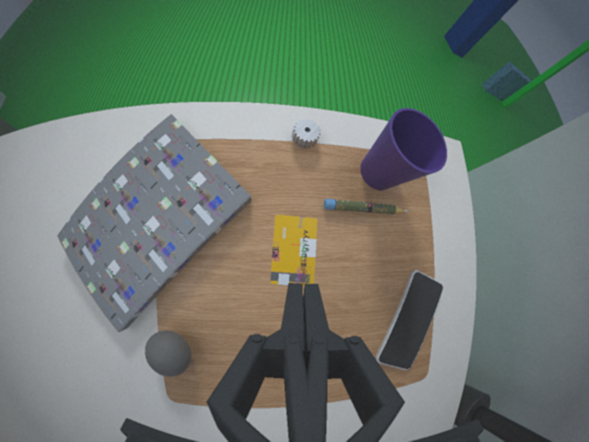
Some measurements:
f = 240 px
- farther one between the spot at (241, 41) and the marker at (362, 206): the spot at (241, 41)
- the spot at (270, 71) to the phone at (410, 321) dist: 122.2 centimetres
- extra depth of the book at (149, 220) over the ball at (167, 354): 4.7 centimetres
- estimated depth of the card at (294, 250): 29.6 centimetres
- camera range to the gear at (305, 137): 30.1 centimetres
- the spot at (187, 1) depth: 110.5 centimetres
- measured depth of the cup at (411, 143): 28.1 centimetres
